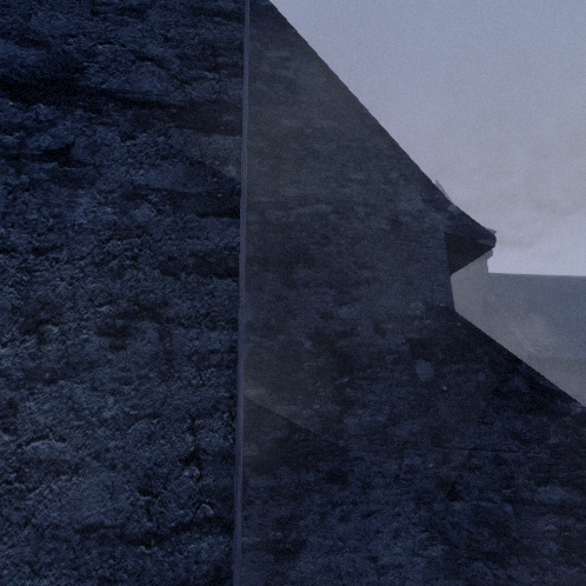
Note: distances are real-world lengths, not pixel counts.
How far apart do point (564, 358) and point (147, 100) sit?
72.0 feet

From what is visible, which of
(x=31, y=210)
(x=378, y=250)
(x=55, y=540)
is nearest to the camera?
(x=55, y=540)

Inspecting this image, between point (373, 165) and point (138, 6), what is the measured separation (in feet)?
11.0

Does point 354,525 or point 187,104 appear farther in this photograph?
point 354,525

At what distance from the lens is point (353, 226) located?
4462 millimetres

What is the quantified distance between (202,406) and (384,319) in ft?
10.0

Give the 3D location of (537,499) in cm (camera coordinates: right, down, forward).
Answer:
(219, 184, 329)

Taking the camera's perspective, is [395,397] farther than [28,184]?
Yes

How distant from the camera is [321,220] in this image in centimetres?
444

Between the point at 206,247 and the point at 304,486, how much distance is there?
2891 millimetres

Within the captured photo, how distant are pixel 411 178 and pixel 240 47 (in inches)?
131

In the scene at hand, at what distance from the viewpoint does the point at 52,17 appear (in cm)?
186

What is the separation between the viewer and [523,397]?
348cm

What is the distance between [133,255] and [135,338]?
1.11 ft

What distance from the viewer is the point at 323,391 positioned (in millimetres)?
3893

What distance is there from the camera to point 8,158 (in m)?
1.64

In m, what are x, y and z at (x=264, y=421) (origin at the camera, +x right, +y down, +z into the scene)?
(-0.27, 1.25, 3.76)

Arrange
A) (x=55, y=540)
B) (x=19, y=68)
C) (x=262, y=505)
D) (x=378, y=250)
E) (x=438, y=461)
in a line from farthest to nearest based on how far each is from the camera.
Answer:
1. (x=378, y=250)
2. (x=438, y=461)
3. (x=262, y=505)
4. (x=19, y=68)
5. (x=55, y=540)

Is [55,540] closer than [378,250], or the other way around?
[55,540]

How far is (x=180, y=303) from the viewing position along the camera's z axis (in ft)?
5.06

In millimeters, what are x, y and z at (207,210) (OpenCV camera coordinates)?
(-368, -368, 1668)

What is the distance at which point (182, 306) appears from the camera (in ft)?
5.05
